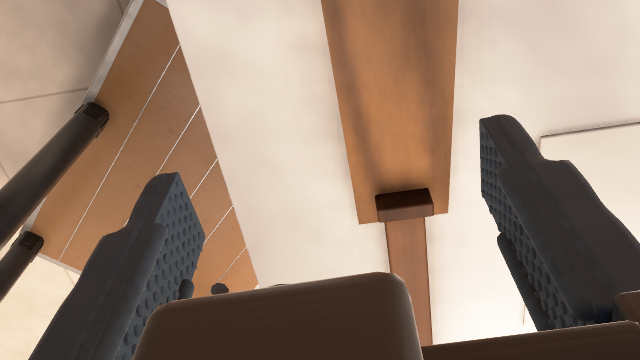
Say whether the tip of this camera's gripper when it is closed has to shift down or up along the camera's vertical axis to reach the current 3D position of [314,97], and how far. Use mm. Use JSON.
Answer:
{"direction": "up", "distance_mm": 56}

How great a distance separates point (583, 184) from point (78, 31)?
3.744 ft

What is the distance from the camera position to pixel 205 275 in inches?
48.65

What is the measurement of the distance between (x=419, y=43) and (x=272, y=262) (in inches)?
8.80

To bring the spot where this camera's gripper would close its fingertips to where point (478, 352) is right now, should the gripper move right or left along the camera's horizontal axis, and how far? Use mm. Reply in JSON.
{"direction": "right", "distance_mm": 19}

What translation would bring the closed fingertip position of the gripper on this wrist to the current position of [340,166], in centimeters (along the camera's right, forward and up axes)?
(1.1, 19.8, 1.0)

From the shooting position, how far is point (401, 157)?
330 mm

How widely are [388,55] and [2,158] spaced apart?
1258 millimetres

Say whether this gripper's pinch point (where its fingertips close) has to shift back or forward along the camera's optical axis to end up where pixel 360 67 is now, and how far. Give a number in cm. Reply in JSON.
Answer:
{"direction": "forward", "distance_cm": 11.8}

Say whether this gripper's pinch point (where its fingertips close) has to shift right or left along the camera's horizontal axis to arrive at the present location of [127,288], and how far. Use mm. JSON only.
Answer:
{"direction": "left", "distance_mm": 49}

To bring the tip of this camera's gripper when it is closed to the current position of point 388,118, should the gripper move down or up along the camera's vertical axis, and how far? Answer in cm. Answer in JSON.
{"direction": "up", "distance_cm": 3.9}

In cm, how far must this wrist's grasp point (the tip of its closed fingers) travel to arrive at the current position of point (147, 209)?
5.7

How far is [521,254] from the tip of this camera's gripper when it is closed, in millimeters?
62

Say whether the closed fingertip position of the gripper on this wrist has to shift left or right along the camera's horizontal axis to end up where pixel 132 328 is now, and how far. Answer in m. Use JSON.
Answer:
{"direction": "left", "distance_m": 0.048}

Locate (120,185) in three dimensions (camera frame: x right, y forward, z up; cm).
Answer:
(-44.8, 108.6, -1.2)

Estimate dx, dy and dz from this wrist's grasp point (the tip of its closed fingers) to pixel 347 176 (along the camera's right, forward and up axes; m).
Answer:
(0.017, 0.202, 0.003)

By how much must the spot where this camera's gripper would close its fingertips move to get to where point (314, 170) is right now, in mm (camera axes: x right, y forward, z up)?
(-8, 200, 8)

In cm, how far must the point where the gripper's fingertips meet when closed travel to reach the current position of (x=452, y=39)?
14.9

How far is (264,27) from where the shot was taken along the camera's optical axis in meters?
0.301

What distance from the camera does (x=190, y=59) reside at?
1.024ft
